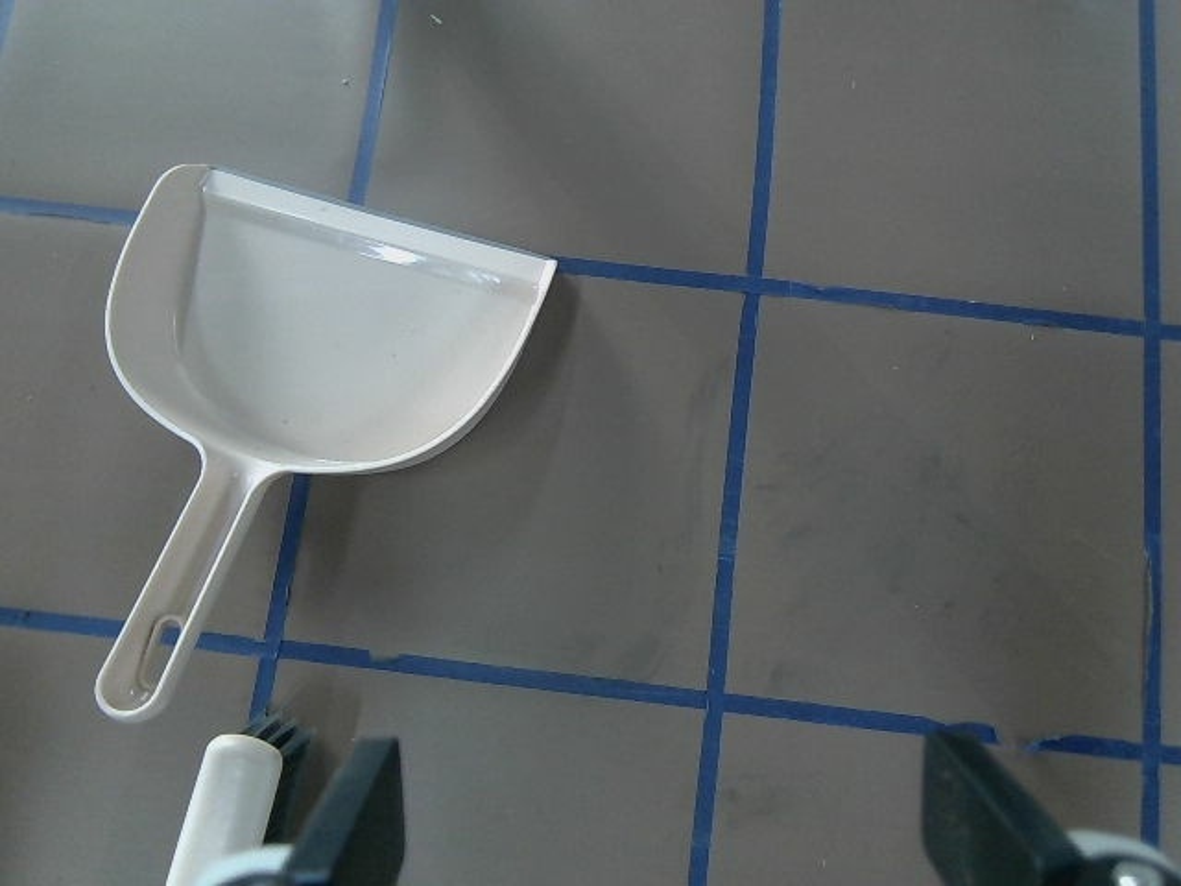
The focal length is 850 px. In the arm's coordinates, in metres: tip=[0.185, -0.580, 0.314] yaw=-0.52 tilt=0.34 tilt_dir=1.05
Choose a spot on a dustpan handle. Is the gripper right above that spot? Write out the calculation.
Dustpan handle: at (141, 669)
Going straight down, the gripper lands at: (621, 693)
Gap right in the image: about -0.228 m
Gap up in the image: about 0.017 m
Image right, in the arm's axes = (cos(yaw), sin(yaw)) = (cos(-0.52), sin(-0.52)) = (0.868, -0.497)
Image up, in the arm's axes = (-sin(yaw), cos(yaw)) = (0.497, 0.868)
Move = gap right * image right + gap up * image up = -0.228 * (0.868, -0.497) + 0.017 * (0.497, 0.868) = (-0.189, 0.128) m
New position = tip + move = (0.185, -0.580) + (-0.189, 0.128) = (-0.004, -0.452) m
Distance to move = sqrt((-0.189)^2 + 0.128^2) = 0.228 m
Lined up (within 0.02 m)? 0.228 >= 0.02, so no
